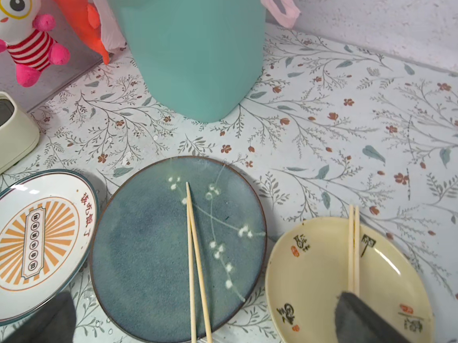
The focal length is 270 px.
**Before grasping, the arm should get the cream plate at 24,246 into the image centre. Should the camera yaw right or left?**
Left

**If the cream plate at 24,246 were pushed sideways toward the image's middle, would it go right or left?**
Right

